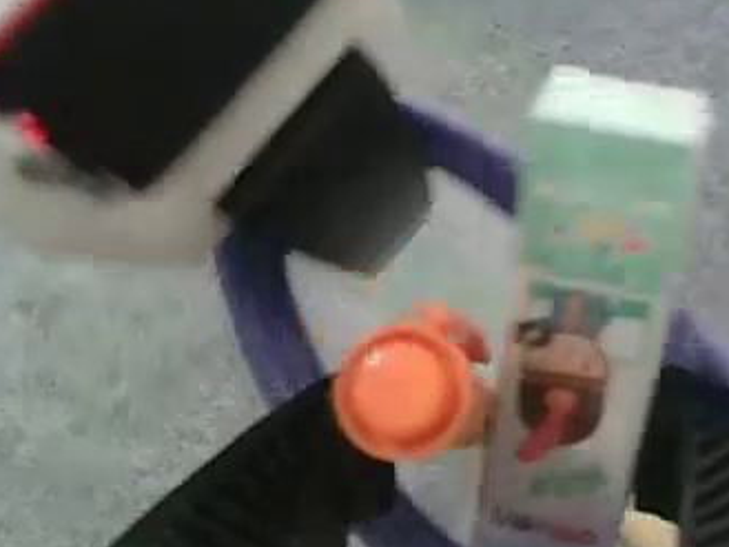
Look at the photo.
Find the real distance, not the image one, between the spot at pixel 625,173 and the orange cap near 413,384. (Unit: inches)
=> 1.2 in
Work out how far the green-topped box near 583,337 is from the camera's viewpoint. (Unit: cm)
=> 10.9 cm
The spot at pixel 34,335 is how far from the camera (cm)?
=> 37.2 cm
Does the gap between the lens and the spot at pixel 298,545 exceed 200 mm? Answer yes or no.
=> no
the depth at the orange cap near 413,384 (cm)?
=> 10.7 cm
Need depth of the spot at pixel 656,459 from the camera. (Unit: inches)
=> 4.5 in
